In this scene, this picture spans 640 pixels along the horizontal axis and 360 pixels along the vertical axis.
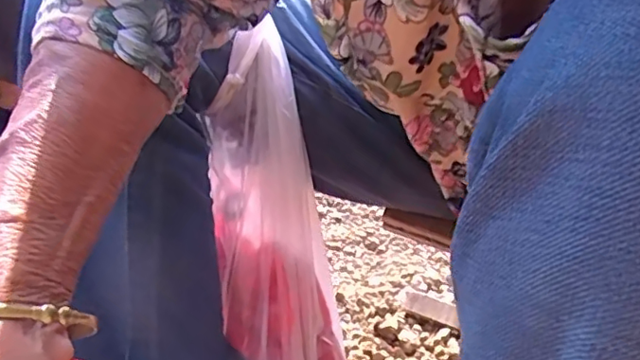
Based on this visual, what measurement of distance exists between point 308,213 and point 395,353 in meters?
0.343

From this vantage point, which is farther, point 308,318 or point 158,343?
point 308,318

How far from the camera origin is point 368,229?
980 mm

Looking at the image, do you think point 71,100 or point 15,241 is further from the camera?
point 71,100

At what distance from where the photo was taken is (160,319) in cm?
38.0

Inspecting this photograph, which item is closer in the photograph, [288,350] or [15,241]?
[15,241]

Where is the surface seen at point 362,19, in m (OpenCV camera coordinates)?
(0.017, -0.067, 0.256)

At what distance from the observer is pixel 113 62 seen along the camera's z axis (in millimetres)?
255

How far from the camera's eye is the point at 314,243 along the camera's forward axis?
0.427 metres

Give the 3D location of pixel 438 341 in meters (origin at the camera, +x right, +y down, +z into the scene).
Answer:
(0.147, 0.202, 0.717)

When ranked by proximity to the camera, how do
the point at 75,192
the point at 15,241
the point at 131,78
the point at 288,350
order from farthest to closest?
the point at 288,350 > the point at 131,78 > the point at 75,192 > the point at 15,241

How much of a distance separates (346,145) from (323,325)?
141mm

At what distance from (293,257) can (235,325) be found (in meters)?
0.070

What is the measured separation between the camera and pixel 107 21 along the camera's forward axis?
10.21 inches

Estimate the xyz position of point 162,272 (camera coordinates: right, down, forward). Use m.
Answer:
(-0.106, 0.062, 0.375)

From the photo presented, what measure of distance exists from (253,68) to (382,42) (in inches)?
6.18

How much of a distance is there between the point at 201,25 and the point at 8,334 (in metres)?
0.178

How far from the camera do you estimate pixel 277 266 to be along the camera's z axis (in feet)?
1.381

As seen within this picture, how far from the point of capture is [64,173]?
0.225m

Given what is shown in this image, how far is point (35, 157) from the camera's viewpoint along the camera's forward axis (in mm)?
218

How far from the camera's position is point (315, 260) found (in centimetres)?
43.0

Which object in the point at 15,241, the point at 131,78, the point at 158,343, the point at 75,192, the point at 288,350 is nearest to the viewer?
the point at 15,241

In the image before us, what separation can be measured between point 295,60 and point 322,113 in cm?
4.5
